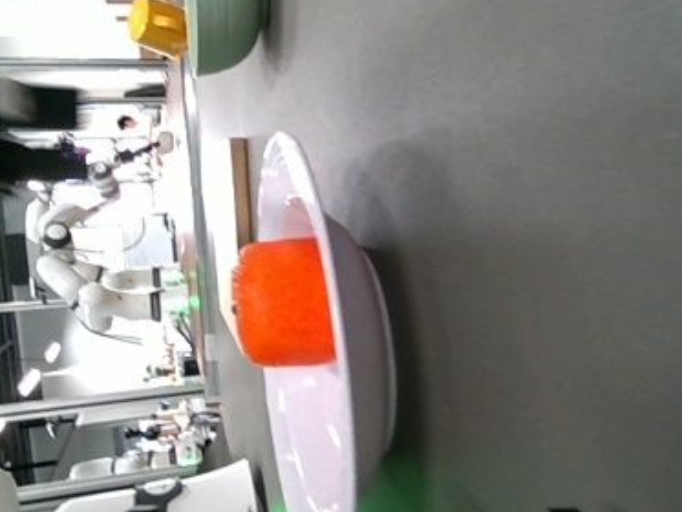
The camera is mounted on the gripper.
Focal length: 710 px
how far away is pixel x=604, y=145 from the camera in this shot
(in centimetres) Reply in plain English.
The camera is 14.9 centimetres from pixel x=604, y=145.
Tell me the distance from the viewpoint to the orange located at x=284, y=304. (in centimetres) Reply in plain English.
31.4 centimetres, roughly.
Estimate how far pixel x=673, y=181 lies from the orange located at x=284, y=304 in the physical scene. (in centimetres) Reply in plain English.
Roughly 20.8 centimetres in a straight line.
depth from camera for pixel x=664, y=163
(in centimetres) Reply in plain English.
It's about 13.1 centimetres away.
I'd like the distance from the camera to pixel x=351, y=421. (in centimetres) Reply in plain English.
Estimated at 24.0 centimetres.
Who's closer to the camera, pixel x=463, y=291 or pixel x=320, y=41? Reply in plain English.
Pixel x=463, y=291 is closer.
